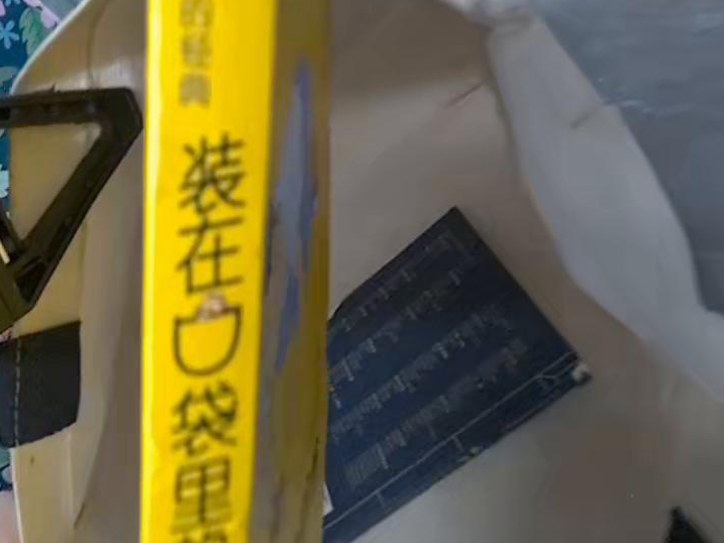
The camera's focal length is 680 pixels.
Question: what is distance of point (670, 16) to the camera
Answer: approx. 47.9 cm

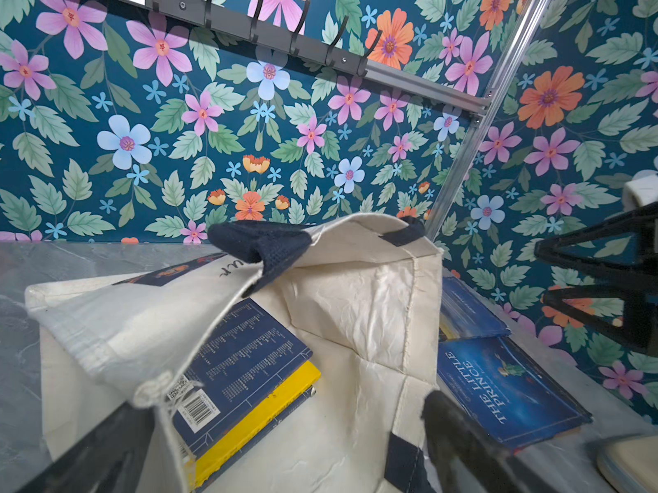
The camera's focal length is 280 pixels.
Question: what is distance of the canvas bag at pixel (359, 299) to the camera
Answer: approx. 32.5 cm

